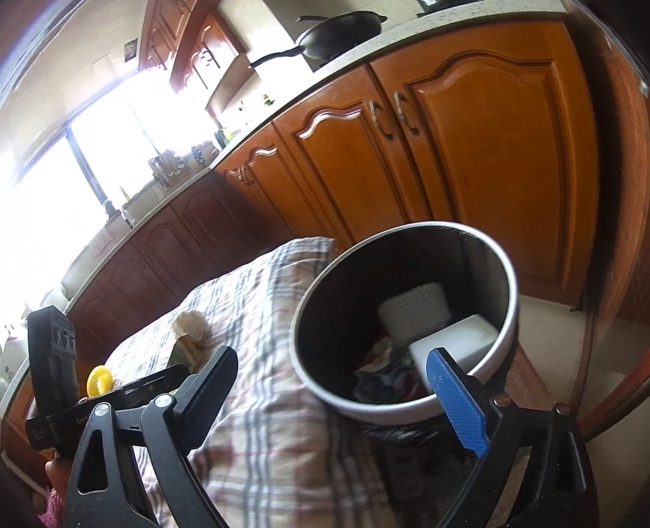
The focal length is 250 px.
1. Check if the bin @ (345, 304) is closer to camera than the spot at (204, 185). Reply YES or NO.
YES.
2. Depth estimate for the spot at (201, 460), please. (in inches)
6.5
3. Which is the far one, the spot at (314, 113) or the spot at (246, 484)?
spot at (314, 113)
